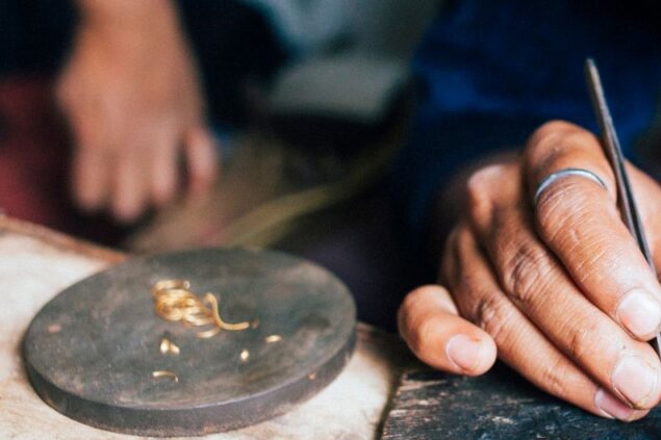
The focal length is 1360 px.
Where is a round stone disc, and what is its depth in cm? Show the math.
Location: (201, 373)
Edges: (26, 364), (354, 320)
Size in pixels = √((354 - 26)² + (364 - 320)²) = 331 px
Actual size ≈ 9.8 cm
Depth = focal length · actual size / size in pixels = 1360 · 9.8 / 331 = 40.3 cm
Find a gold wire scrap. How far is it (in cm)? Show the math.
Location: (191, 307)
Edges: (152, 289), (244, 330)
Size in pixels = √((244 - 152)² + (330 - 289)²) = 101 px
Actual size ≈ 3.1 cm
Depth = focal length · actual size / size in pixels = 1360 · 3.1 / 101 = 41.7 cm
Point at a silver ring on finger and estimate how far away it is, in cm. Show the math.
Location: (562, 176)
Edges: (534, 191), (598, 175)
Size in pixels = √((598 - 534)² + (191 - 175)²) = 66 px
Actual size ≈ 2.0 cm
Depth = focal length · actual size / size in pixels = 1360 · 2.0 / 66 = 41.2 cm
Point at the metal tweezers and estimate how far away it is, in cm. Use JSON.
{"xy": [642, 246], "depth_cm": 39.7}
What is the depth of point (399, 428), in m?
0.388
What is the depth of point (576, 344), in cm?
38.4
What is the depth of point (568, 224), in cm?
39.1
